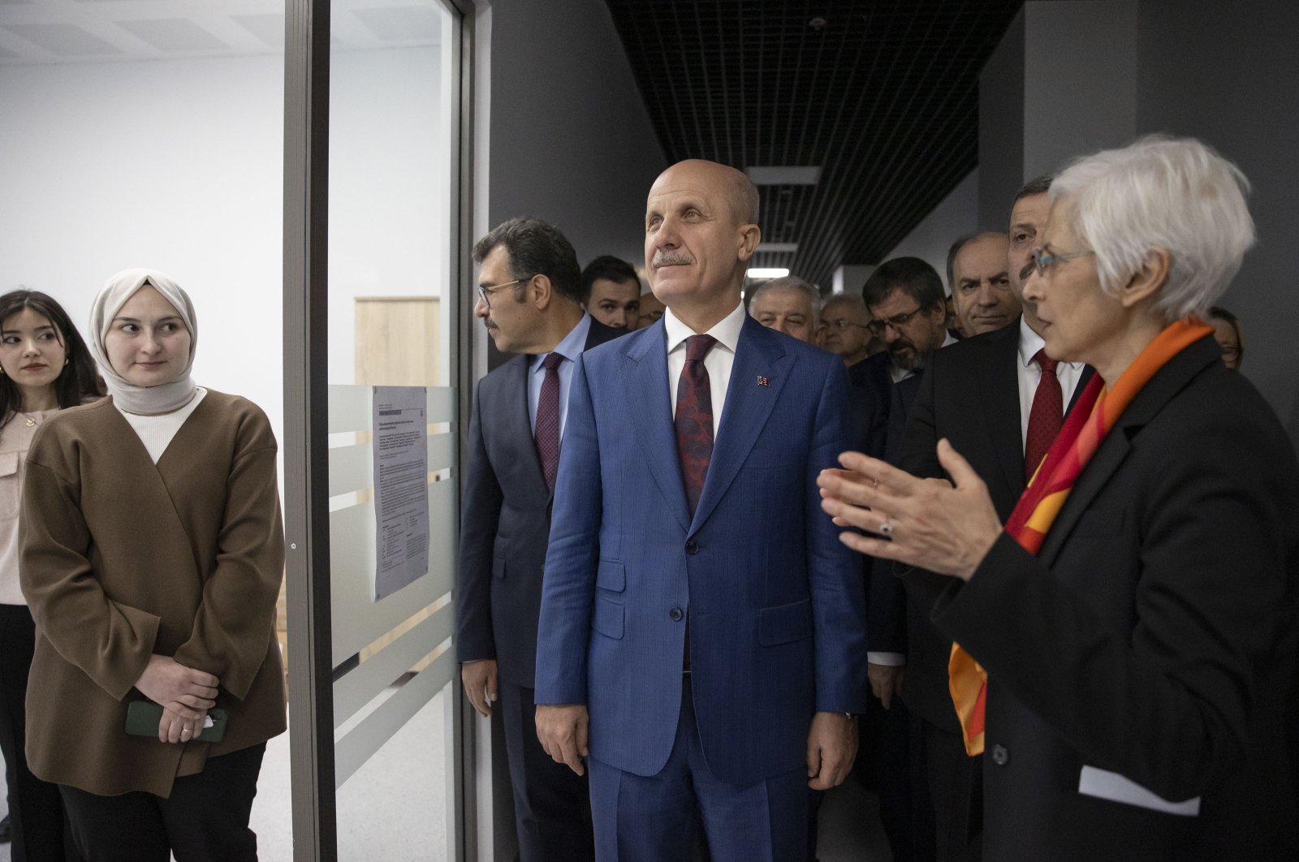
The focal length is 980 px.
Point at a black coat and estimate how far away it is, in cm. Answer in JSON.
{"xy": [995, 456], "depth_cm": 160.3}
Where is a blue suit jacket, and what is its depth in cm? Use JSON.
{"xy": [701, 563], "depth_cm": 150.9}
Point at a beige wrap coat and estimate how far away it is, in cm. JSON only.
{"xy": [148, 586], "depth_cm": 160.5}
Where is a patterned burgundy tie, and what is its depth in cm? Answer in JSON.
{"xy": [695, 418], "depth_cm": 157.9}
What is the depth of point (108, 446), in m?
1.597
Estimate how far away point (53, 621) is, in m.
1.546
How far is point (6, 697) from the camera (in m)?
1.899
